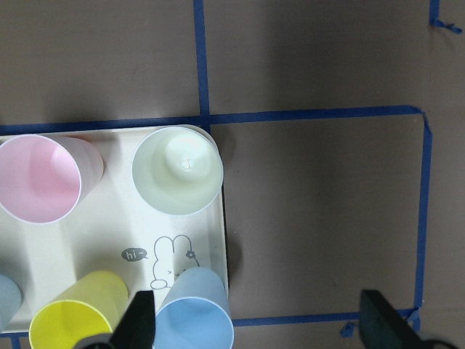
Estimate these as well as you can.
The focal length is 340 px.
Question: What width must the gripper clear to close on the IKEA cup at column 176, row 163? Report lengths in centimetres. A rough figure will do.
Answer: 9 cm

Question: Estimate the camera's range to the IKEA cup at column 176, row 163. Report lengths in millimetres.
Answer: 364 mm

